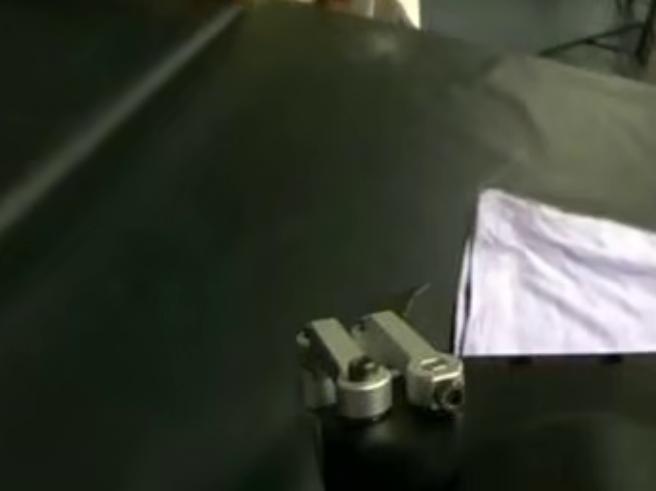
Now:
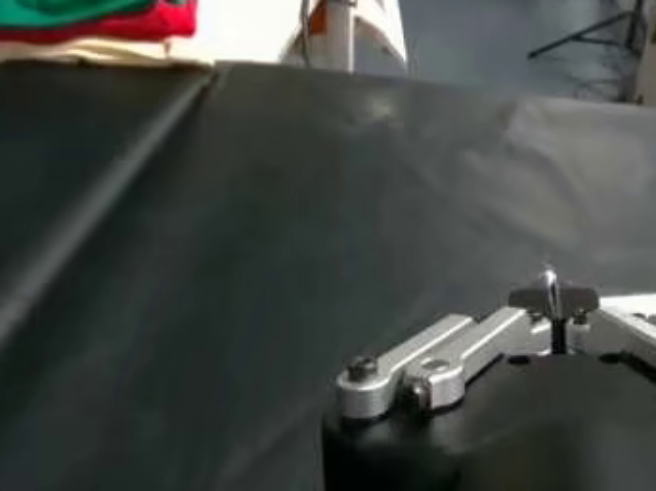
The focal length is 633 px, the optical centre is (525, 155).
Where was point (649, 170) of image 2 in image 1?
[642, 181]
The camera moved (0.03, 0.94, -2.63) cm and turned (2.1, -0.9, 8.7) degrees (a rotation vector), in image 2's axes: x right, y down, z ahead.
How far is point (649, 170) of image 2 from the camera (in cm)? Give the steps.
Match in image 1: (642, 181)
Lens distortion: small
Without the rotation = (642, 181) rotated by (-2.1, 0.9, -8.7) degrees = (657, 185)
Disparity in y = 185 - 170 = 15 px
Pixels from centre = 185 - 155 = 30 px
Depth = (focal length * move down - pixels from centre * move ahead) / disparity = (633 * 0.94 - 30 * (-2.63)) / 15 = (595.02 - (-78.9)) / 15 = 673.92 / 15 = 44.9 cm
